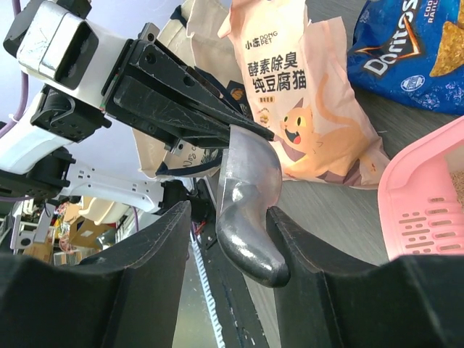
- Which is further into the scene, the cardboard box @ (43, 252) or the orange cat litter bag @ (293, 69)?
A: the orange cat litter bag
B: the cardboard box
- B
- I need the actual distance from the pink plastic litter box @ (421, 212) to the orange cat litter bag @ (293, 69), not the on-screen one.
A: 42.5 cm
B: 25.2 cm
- B
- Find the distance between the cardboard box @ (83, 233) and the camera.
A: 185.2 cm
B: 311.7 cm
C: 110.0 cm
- B
